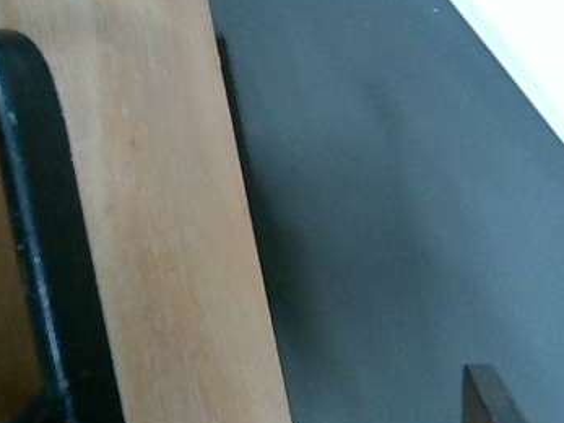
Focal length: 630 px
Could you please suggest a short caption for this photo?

Close-up of a light brown edge beside a dark grey surface

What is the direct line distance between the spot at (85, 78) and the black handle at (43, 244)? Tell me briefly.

approx 8.6 centimeters

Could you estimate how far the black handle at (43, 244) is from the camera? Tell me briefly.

Estimated at 11.6 centimeters.

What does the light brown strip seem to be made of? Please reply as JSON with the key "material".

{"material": "wood"}

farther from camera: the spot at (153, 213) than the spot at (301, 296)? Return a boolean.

false

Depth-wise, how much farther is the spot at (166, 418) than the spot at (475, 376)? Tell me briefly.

By about 5.8 centimeters.

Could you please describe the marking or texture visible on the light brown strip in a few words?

Faint streaky grain

